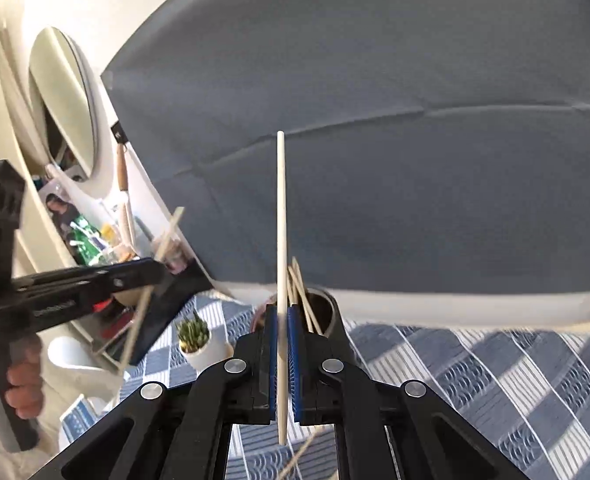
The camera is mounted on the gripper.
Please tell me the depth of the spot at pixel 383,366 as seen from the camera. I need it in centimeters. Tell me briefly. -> The spot at pixel 383,366 is at a depth of 36.5 cm.
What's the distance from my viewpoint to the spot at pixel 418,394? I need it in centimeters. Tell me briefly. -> The z-distance from the camera to the spot at pixel 418,394 is 6.4 cm.
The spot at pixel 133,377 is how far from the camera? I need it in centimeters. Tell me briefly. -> Along the camera's viewing axis, the spot at pixel 133,377 is 48.2 cm out.
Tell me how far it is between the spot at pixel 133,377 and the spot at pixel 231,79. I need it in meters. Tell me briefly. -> Straight-line distance, the spot at pixel 133,377 to the spot at pixel 231,79: 0.638 m.
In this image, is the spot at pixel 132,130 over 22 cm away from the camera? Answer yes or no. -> Yes
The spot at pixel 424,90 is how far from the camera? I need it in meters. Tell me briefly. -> In this image, the depth of the spot at pixel 424,90 is roughly 0.248 m.
